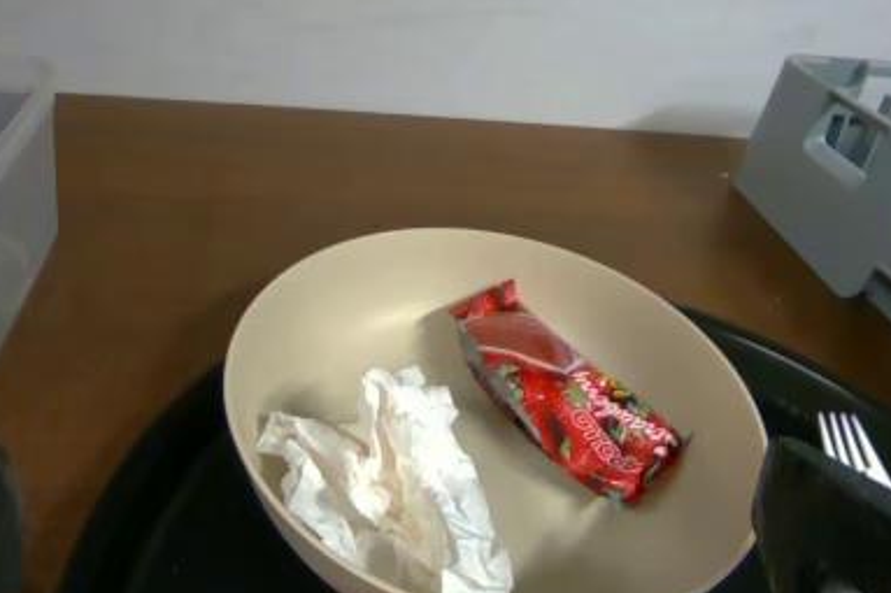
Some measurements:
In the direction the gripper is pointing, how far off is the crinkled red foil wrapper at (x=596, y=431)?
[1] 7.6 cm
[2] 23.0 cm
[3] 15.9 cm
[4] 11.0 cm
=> 3
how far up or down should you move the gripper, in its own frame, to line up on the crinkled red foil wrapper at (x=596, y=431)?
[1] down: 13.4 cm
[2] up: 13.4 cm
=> 1
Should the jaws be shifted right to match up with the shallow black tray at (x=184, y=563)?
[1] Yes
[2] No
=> 2
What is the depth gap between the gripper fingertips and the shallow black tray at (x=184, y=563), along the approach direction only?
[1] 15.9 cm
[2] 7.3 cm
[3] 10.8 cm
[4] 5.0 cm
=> 3
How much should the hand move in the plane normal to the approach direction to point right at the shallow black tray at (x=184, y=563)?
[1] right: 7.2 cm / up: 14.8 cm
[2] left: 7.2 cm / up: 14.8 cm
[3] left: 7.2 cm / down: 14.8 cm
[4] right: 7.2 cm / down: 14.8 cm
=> 3
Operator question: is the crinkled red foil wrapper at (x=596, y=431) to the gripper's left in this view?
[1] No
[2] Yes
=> 1
